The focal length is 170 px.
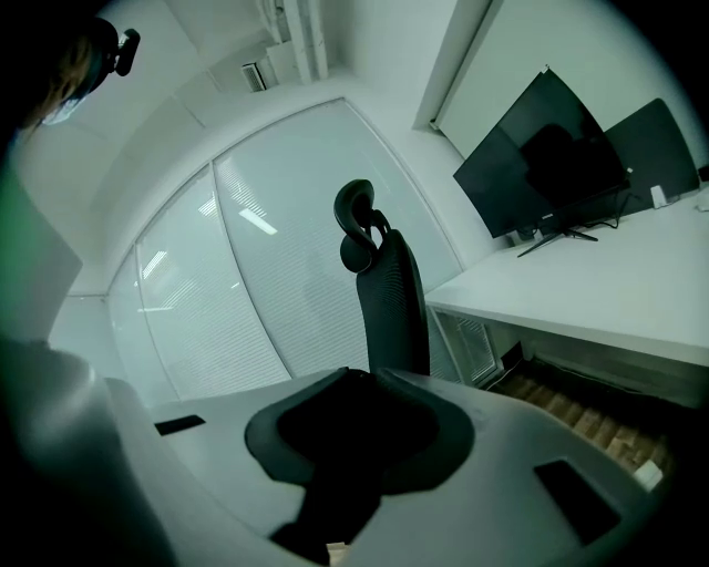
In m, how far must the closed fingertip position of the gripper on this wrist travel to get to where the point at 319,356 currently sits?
0.912

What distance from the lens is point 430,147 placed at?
0.966m

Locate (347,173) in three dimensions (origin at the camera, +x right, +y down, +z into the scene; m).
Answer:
(-0.060, -0.731, 0.970)

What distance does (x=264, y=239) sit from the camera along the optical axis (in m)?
0.943

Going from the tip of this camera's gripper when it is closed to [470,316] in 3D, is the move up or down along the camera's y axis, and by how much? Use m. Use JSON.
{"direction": "down", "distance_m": 0.041}

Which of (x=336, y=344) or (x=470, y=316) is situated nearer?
(x=470, y=316)

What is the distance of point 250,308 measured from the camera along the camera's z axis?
922 mm

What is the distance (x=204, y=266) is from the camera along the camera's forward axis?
0.929 meters

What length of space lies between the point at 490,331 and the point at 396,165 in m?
1.275

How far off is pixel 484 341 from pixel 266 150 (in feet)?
6.729

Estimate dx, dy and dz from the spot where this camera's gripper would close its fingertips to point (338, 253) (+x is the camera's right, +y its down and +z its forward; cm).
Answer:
(-9.6, -23.9, 83.6)

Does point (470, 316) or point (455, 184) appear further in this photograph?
point (455, 184)

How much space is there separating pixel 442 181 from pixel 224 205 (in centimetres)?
153.5

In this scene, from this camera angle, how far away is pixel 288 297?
932mm

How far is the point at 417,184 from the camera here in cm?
96.3

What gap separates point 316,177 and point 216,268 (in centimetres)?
89.5

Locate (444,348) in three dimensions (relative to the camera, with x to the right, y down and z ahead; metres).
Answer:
(0.525, 0.373, 0.898)

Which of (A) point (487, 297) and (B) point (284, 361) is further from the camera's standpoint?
(B) point (284, 361)

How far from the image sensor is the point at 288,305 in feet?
3.051

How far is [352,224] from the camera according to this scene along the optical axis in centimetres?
27.1

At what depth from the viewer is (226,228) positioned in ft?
3.089

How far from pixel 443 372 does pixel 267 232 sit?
1.389 meters

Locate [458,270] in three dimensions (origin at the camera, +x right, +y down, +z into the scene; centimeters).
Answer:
(63.3, -9.3, 95.1)

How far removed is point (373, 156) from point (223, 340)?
1.602 meters

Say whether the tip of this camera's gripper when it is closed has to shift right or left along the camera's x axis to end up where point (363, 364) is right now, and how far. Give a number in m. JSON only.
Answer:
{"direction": "right", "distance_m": 0.050}
